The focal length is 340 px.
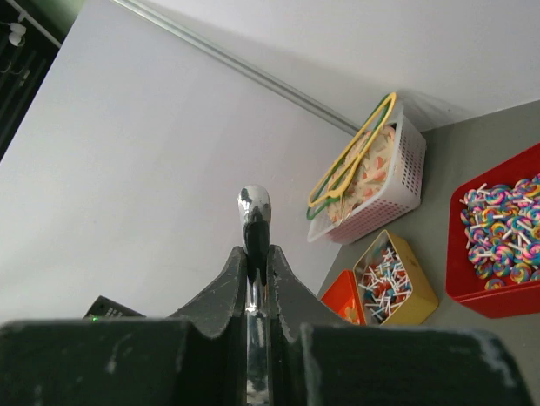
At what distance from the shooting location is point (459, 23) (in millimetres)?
469

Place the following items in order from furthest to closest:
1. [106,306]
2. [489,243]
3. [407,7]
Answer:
[407,7]
[489,243]
[106,306]

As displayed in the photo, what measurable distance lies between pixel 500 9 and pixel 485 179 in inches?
8.49

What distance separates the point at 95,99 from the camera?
0.910 m

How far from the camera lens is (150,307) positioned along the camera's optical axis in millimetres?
963

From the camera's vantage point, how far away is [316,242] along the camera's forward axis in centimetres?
103.4

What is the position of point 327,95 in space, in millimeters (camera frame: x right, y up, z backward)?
(154, 287, -914)

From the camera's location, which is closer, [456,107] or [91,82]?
[456,107]

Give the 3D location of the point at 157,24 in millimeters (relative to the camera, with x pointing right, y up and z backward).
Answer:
(-305, 483, -920)

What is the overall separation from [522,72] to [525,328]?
362 mm

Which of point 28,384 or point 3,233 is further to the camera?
point 3,233

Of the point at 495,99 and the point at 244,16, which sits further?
the point at 244,16

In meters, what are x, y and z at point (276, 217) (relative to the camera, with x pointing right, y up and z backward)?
(0.018, -0.043, -1.013)

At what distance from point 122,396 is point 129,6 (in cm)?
108.2

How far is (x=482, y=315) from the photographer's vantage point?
0.442 metres

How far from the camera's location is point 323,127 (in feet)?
3.325

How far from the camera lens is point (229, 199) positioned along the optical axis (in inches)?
38.85

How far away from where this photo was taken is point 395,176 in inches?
25.46

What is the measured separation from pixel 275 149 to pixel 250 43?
290 millimetres

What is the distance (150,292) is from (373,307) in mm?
629

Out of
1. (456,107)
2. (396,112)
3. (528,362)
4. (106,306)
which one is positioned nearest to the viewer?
(106,306)

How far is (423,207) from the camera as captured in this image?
0.680 metres

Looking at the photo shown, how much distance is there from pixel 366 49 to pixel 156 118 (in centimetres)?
58.4
